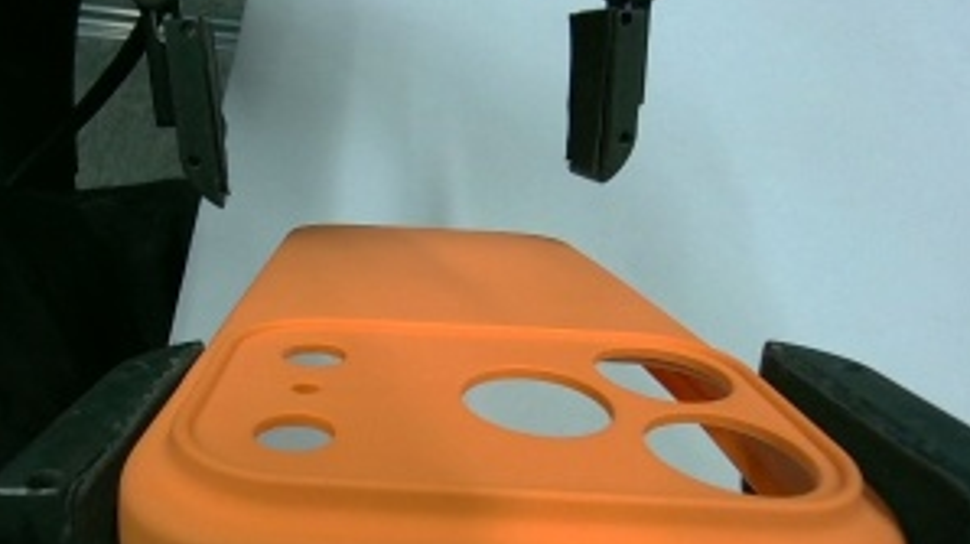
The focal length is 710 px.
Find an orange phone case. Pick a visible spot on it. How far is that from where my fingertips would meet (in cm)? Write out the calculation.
Where the fingertips would meet: pixel (474, 379), depth ≈ 11.2 cm
Orange phone case: pixel (418, 535), depth ≈ 5.6 cm
Ahead = object depth - fingertip depth = 5.6 - 11.2 = -5.6 cm
Right of the fingertips ≈ -0.9 cm
Down from the fingertips ≈ 0.9 cm
Distance = √(ahead² + right² + down²) = √((-5.6)² + (-0.9)² + 0.9²) = 5.7 cm
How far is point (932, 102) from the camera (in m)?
0.397
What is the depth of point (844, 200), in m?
0.339
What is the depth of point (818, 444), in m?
0.073
